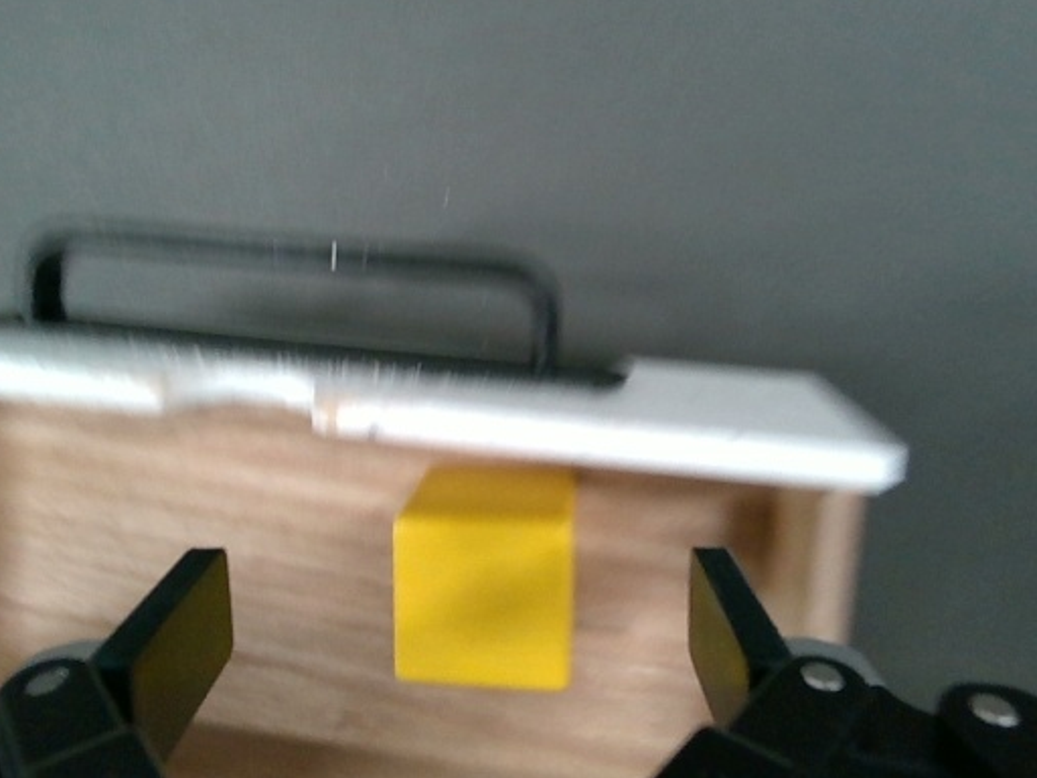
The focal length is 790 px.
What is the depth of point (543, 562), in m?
0.20
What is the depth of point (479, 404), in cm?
20.1
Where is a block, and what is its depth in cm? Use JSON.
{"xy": [485, 576], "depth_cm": 20.7}
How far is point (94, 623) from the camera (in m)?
0.28
